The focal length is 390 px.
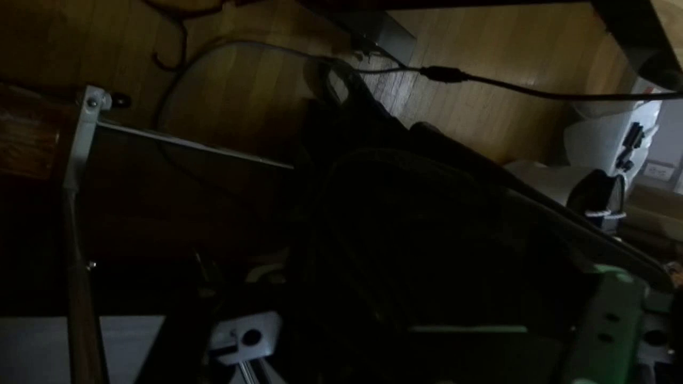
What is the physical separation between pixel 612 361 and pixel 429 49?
1121mm

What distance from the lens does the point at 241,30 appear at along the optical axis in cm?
80.8

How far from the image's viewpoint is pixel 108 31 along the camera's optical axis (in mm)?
683

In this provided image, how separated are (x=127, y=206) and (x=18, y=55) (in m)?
0.30

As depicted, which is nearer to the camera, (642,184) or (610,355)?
(610,355)

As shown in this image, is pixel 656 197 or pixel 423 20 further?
pixel 656 197

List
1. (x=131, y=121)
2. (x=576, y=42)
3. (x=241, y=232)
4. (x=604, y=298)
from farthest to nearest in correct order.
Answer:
(x=576, y=42) > (x=241, y=232) > (x=131, y=121) > (x=604, y=298)

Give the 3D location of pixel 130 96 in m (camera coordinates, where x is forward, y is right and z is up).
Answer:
(0.733, -0.400, 0.182)

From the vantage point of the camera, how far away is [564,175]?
114.6 centimetres

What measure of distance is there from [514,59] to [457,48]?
0.29m

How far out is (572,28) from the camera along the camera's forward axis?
4.711ft

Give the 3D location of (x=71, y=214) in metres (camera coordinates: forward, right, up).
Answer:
(0.540, -0.376, -0.029)

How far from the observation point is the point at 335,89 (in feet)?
3.17

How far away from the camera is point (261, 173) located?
3.039 ft

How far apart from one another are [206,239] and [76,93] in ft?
1.27

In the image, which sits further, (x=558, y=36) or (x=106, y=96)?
(x=558, y=36)

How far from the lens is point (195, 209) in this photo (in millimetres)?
868

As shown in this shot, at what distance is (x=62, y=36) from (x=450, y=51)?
93.1 centimetres

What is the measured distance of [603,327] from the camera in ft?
0.29

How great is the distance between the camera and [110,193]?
763 mm

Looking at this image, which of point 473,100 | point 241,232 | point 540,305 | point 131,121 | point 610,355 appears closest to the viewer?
point 610,355

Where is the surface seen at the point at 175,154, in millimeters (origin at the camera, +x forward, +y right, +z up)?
(806, -347, 80)

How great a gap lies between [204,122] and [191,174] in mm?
113
